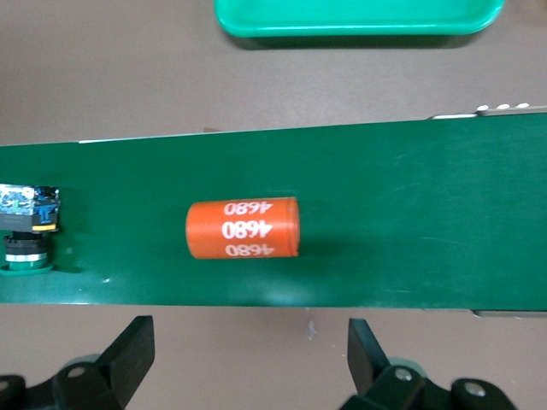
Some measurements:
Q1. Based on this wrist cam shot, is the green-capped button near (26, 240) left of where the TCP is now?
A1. Yes.

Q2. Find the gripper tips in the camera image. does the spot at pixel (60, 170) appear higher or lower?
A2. Higher.

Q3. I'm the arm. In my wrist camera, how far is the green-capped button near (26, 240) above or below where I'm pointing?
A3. Up: 16 millimeters.

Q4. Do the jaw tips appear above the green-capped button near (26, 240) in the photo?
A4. No.

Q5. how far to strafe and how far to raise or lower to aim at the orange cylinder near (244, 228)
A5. Left: 10 millimeters, then up: 37 millimeters.

